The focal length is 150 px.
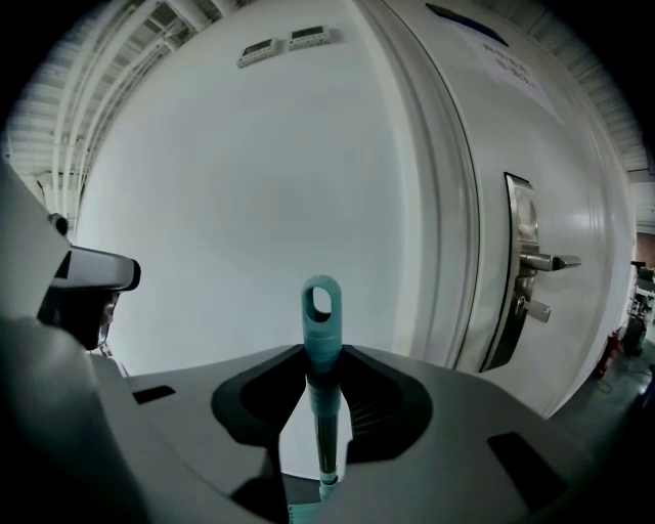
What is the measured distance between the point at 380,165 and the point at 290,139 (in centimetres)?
13.0

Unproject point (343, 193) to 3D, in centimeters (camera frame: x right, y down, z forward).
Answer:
(2.0, -8.8, 18.2)

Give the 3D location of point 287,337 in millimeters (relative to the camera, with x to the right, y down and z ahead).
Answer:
(-62, 112, 220)

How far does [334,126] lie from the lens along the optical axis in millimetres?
170

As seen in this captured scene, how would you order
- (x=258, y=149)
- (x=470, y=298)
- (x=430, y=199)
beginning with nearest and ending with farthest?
1. (x=430, y=199)
2. (x=470, y=298)
3. (x=258, y=149)

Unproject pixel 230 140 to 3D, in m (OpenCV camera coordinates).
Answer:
(-0.162, -0.208, 0.193)

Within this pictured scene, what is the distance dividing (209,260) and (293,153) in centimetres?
21.7

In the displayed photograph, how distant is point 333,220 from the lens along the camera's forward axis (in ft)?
0.618

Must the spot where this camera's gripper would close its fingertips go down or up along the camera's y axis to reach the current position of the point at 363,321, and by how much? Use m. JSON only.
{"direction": "down", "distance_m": 0.025}

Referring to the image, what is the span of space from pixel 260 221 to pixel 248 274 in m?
0.081

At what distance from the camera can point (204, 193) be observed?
0.212 m

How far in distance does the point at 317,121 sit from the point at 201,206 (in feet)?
0.767

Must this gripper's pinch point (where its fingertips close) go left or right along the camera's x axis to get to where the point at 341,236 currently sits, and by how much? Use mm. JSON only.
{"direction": "right", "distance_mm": 24}

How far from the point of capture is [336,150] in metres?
0.175

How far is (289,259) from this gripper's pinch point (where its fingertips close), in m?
0.122

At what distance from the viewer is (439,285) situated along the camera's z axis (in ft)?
0.508

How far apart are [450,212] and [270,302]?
26.2 cm

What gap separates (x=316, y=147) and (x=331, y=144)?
0.064 feet

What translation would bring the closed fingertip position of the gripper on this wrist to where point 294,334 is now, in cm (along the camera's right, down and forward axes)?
(-4.3, 5.2, 11.1)

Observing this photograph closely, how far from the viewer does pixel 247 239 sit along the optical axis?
8.25 inches

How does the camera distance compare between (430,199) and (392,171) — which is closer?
(430,199)

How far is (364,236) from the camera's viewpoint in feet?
0.609

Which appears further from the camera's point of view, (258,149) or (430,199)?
(258,149)

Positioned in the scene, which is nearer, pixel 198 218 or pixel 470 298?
pixel 470 298

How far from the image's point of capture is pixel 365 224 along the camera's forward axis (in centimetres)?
18.3

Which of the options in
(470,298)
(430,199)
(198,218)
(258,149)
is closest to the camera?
(430,199)

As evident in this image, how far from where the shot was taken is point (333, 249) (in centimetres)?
19.3
